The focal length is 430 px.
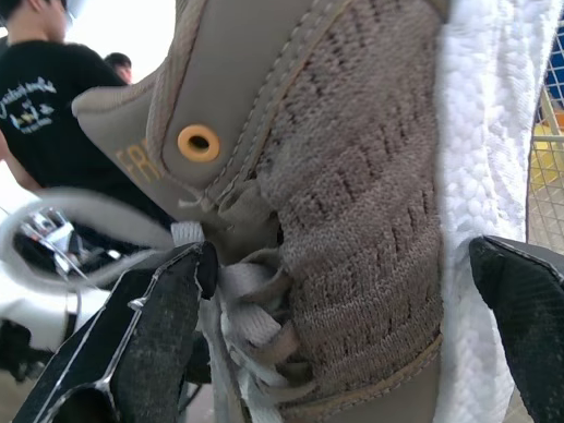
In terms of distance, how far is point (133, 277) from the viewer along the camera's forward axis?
0.268ft

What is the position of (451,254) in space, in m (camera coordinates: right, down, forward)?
(0.040, 0.010, 0.099)

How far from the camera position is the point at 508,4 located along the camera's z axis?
88mm

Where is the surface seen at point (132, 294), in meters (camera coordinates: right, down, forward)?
(-0.026, 0.015, 0.077)

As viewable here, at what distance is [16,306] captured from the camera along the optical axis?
0.293m

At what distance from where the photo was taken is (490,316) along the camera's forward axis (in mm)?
97

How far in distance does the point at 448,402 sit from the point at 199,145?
0.090 meters

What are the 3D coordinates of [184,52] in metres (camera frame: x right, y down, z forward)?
(-0.019, -0.030, 0.083)

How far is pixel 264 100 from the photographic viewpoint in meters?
0.083

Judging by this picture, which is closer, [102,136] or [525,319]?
[525,319]

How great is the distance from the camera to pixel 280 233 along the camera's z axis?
0.316 ft

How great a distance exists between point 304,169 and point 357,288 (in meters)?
0.029

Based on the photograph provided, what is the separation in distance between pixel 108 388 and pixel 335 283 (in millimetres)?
48

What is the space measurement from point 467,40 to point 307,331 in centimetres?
7.2

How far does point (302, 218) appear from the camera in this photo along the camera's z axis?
0.290 feet

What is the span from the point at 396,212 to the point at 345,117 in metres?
0.024

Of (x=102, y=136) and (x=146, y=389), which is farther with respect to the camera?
(x=102, y=136)

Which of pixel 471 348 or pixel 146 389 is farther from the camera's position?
pixel 471 348

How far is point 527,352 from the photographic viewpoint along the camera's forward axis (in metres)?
0.081

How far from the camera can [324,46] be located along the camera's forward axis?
0.259ft

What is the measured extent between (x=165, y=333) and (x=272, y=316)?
0.026 m
